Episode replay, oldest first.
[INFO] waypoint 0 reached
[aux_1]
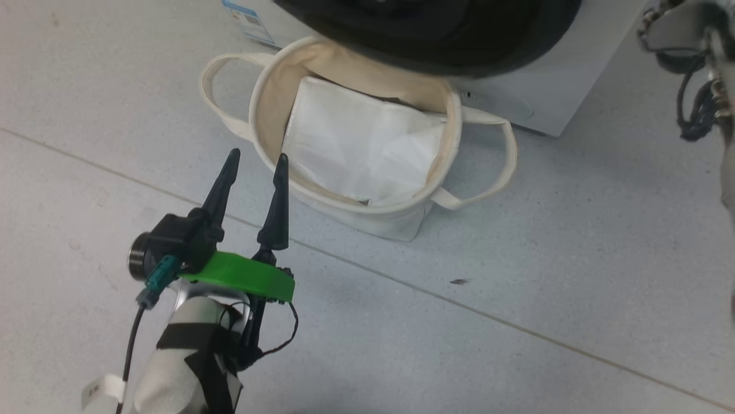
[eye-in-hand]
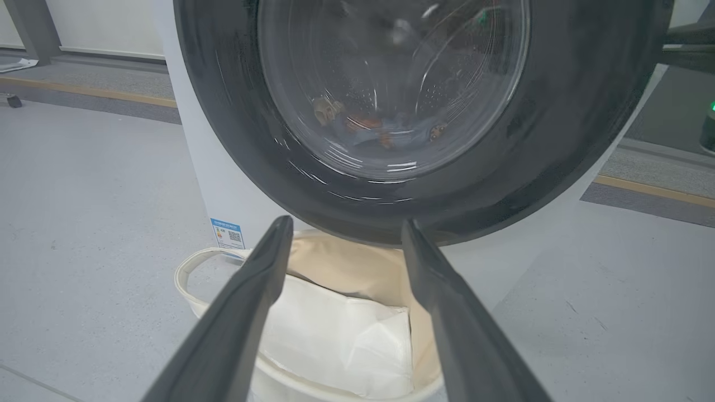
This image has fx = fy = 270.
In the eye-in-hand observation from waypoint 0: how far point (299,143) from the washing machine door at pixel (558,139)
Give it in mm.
331 millimetres.

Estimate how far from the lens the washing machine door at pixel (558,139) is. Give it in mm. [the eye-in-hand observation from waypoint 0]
292 millimetres.

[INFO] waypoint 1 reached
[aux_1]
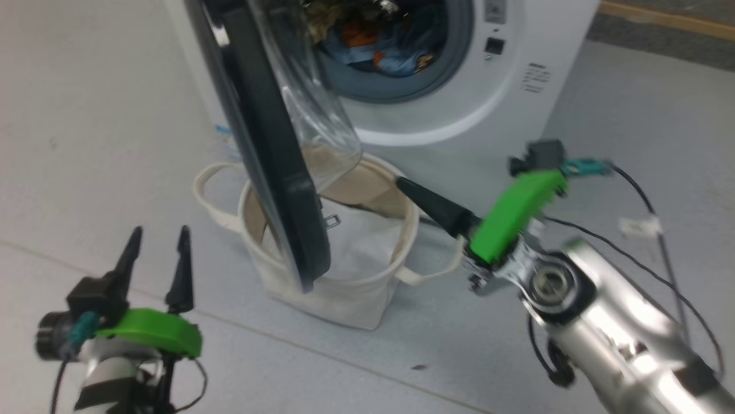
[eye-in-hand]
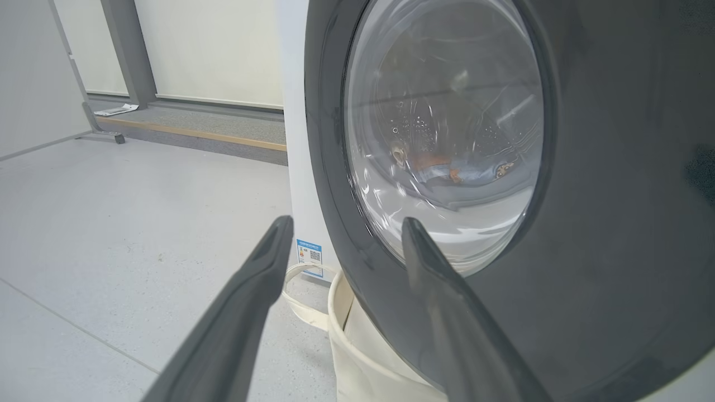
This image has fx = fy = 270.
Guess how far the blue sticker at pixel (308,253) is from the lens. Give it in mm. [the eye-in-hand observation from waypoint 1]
668 millimetres.

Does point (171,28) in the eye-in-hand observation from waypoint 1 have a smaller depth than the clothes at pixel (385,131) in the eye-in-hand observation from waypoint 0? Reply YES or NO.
NO.

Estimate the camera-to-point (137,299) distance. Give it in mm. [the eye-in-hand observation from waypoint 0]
545 millimetres.

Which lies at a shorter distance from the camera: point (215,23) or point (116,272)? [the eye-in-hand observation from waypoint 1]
Point (116,272).

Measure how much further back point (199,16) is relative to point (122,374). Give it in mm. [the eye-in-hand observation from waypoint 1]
1041 millimetres.

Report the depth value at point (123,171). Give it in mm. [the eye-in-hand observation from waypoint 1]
1276 millimetres.

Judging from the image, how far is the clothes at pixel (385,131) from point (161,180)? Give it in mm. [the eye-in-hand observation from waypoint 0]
827 millimetres.

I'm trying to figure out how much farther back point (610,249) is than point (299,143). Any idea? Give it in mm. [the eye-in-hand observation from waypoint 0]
420 millimetres.

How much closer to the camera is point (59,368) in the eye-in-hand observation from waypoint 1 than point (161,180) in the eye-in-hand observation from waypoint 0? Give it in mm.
396 millimetres.

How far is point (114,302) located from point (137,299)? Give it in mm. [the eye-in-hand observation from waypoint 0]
43 millimetres.

